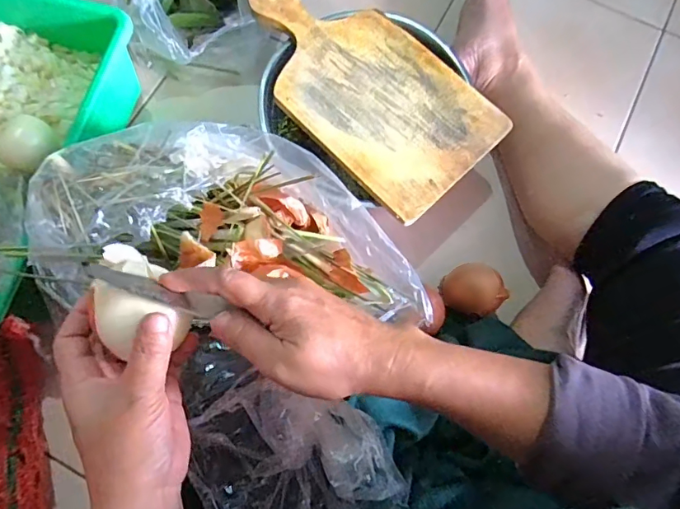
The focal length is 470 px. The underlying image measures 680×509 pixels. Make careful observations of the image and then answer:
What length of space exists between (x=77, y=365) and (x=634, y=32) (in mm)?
823

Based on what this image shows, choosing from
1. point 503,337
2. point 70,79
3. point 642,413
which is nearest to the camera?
point 642,413

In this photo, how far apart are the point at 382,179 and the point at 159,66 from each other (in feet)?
1.199

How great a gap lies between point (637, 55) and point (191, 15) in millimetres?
639

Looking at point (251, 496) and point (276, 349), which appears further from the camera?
point (251, 496)

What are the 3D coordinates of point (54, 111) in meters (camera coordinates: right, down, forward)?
(-0.331, -0.166, 0.529)

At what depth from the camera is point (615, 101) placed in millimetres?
651

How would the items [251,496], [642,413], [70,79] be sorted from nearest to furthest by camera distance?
[642,413] → [251,496] → [70,79]

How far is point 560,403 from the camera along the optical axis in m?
0.275

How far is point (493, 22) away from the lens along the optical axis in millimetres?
599

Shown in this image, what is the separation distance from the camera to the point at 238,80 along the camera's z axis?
0.627m

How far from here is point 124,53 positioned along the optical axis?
52.9cm

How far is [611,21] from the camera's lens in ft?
2.284

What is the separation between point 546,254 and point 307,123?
12.61 inches

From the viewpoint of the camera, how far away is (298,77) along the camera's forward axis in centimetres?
54.1

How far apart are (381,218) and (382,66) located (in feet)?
0.599

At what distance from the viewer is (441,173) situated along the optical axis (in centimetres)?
51.7

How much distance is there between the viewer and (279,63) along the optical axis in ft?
1.808

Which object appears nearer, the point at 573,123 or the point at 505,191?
the point at 573,123

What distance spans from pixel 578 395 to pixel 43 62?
656mm

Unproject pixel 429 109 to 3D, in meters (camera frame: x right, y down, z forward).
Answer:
(0.103, -0.168, 0.539)

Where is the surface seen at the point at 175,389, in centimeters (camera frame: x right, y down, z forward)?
(-11.6, 9.6, 32.8)

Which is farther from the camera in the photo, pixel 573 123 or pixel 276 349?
pixel 573 123
